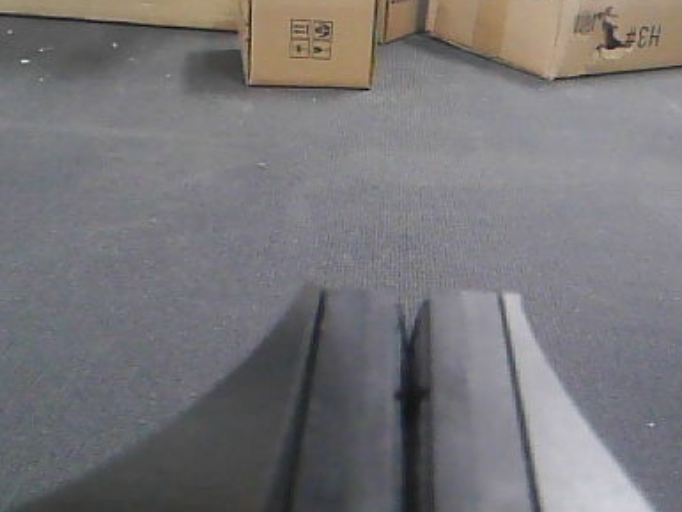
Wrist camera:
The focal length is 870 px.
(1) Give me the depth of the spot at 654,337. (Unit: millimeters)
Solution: The depth is 424 millimeters.
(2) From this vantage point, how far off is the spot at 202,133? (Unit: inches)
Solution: It's roughly 25.8 inches from the lens.
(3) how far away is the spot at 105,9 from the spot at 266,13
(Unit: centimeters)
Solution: Straight line: 28.4 centimeters.
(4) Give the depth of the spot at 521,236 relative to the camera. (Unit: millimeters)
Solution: Its depth is about 521 millimeters.
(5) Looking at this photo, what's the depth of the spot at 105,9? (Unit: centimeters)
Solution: Around 95.0 centimeters.
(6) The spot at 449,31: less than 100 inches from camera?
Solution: yep
